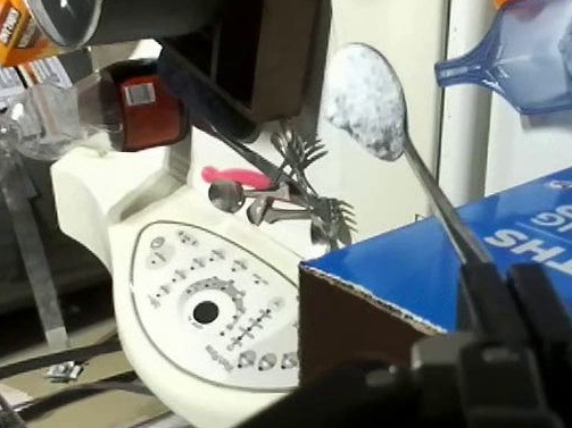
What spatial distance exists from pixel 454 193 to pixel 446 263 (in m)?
0.280

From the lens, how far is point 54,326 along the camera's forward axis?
4.394 feet

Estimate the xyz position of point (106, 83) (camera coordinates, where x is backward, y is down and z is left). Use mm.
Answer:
(-904, -138, 188)

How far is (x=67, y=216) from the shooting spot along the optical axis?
114.7 centimetres

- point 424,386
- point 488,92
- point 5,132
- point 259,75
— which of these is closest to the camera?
point 424,386

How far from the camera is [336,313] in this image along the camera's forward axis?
36.4cm

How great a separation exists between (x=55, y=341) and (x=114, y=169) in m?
0.414

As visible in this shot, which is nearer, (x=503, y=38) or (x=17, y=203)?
(x=503, y=38)

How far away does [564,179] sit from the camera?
1.505 feet

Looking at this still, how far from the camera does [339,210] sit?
753 millimetres

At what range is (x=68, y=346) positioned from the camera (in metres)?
1.343

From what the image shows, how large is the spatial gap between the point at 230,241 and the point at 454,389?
75.7cm

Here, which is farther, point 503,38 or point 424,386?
point 503,38

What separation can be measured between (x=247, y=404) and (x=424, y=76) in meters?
0.318

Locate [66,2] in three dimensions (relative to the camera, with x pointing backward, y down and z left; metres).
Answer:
(-0.703, -0.173, 0.178)

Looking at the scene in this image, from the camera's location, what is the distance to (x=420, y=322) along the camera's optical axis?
0.312 metres

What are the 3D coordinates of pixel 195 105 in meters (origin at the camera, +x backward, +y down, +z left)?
(-0.893, -0.115, 0.095)

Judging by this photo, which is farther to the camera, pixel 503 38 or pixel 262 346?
pixel 262 346

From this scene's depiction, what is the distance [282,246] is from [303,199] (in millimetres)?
71

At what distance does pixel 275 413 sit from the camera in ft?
0.369

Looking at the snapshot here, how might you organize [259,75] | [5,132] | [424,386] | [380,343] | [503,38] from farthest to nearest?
[5,132], [259,75], [503,38], [380,343], [424,386]

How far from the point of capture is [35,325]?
141.3cm

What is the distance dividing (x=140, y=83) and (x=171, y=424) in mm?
525
